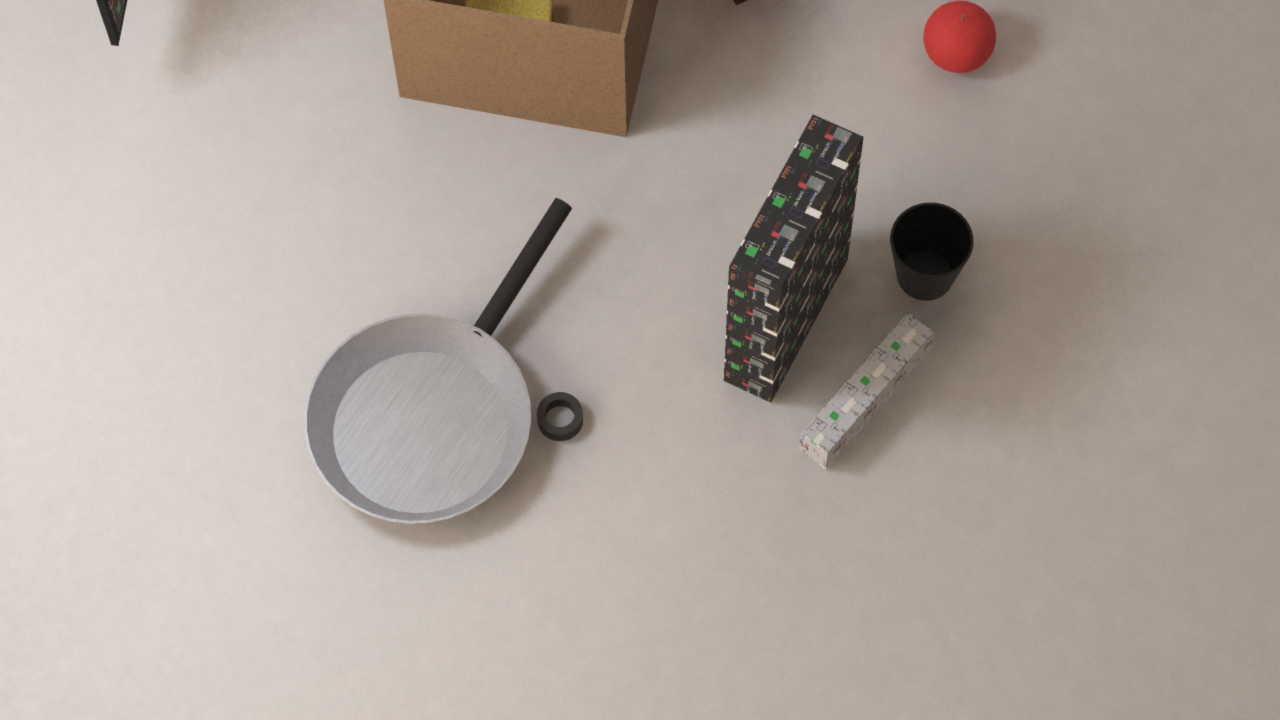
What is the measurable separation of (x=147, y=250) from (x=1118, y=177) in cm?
107.3

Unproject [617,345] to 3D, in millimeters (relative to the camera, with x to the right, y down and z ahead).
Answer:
(-24, -16, 3260)

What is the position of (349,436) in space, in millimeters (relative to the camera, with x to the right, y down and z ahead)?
(-310, 82, 3216)

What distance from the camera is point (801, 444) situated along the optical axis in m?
3.193

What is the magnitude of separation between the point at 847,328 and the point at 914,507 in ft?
0.713

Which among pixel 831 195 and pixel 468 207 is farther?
pixel 468 207

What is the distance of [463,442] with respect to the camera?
10.538ft

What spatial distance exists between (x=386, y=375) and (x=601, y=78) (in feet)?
1.295

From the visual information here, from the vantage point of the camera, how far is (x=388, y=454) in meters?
3.207

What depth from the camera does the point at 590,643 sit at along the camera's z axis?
3.125 metres

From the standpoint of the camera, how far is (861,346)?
3.258 meters

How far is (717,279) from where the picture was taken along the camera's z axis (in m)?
3.291

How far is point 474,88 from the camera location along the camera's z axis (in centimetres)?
332.9

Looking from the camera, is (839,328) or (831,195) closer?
(831,195)

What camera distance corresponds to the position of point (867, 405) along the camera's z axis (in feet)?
10.432

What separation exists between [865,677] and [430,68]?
81.9 cm

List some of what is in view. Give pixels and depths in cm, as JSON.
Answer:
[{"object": "pan", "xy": [425, 406], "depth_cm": 322.9}]
